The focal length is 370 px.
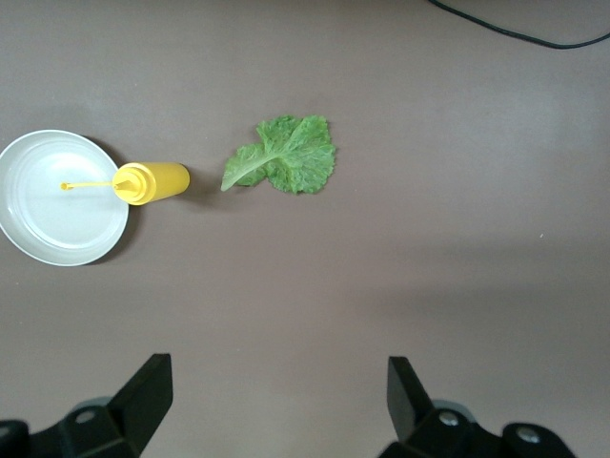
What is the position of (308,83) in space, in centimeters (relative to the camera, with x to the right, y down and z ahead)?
(0.1, -21.1, 52.8)

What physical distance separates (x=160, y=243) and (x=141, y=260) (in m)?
0.04

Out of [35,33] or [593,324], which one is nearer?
[35,33]

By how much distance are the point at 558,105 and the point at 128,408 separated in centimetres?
64.2

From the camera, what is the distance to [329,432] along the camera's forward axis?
62.0cm

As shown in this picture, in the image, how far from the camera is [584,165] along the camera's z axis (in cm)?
54.8

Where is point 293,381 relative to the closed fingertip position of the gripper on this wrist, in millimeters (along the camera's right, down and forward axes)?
(-13, 188, 440)

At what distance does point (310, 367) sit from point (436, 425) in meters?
0.53

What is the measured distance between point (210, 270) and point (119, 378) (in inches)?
9.58

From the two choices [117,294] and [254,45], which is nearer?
[254,45]

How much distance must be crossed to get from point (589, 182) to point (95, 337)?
31.82 inches

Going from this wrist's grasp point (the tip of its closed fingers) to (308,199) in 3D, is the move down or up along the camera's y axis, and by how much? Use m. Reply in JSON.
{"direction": "up", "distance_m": 0.106}

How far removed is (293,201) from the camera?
1.825ft

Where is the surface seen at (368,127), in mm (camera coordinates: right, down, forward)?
(89, -151, 539)

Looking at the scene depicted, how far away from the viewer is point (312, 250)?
0.57 meters

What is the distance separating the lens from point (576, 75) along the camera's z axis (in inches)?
20.78

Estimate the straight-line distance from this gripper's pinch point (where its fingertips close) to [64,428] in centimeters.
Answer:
8.5

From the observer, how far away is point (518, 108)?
1.753 feet

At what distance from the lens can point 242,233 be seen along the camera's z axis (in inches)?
22.20

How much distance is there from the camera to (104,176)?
541 millimetres

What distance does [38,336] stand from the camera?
1.943 ft

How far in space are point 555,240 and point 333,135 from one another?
0.38 metres

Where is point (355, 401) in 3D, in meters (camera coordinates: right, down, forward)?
(0.079, 0.283, 0.610)

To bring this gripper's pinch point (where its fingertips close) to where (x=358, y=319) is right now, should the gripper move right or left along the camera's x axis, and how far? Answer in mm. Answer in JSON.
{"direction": "right", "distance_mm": 93}

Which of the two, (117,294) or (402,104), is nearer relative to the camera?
(402,104)
